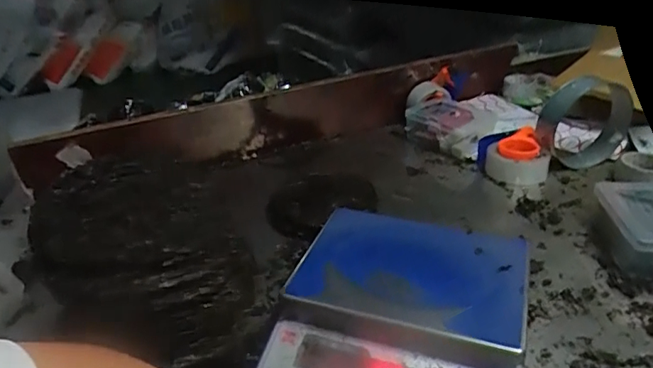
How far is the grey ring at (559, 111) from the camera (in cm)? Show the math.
Edge pixels: (537, 121), (631, 120)
Real span ≈ 19.6 cm
Apparent span = √((631 - 537)² + (121 - 120)²) = 94 px
Focal length ≈ 500 px
Distance = focal length × real span / apparent span = 500 × 19.6 / 94 = 104.3 cm
